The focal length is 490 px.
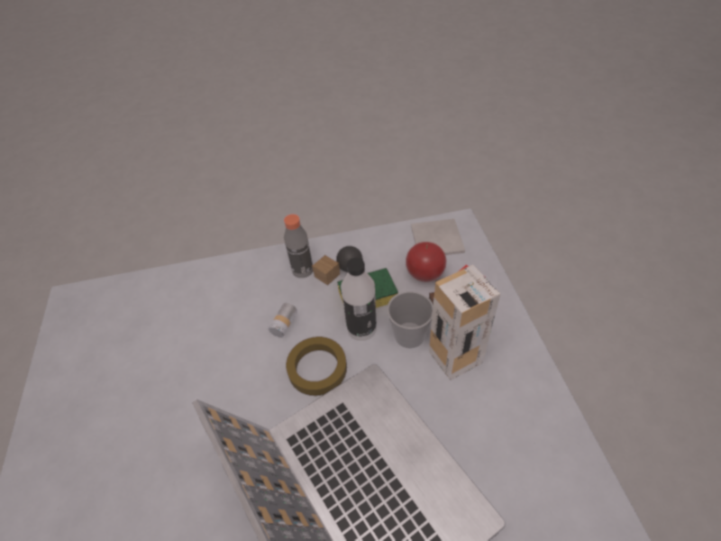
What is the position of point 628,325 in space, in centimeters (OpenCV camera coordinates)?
(93.8, 19.1, 171.1)

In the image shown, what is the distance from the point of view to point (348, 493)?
0.737m

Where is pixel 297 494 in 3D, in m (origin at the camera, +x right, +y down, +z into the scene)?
(-0.090, 0.323, 0.706)

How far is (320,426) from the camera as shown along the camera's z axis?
0.807 meters

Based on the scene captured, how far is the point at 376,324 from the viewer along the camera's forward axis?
36.45 inches

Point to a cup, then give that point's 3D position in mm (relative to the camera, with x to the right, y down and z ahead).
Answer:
(410, 316), at (95, 87, 931)

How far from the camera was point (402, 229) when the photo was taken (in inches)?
43.98

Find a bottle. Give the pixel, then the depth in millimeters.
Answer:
[359, 301], 834 millimeters

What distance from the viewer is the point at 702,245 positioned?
1931 mm

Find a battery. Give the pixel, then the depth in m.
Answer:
[283, 320], 0.930 m

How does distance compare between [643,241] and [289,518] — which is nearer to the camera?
[289,518]

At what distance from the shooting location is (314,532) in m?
0.659

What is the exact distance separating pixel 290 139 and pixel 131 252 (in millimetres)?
993

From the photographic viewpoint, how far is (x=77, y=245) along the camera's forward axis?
2128mm

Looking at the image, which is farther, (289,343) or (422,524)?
(289,343)

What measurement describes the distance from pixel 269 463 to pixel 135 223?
181.2cm

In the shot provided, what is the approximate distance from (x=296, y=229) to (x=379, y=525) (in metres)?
0.529

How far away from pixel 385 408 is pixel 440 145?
6.182 feet

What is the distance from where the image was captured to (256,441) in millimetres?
719

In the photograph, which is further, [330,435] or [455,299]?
[330,435]

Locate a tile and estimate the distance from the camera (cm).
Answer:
(440, 234), 108.7 cm
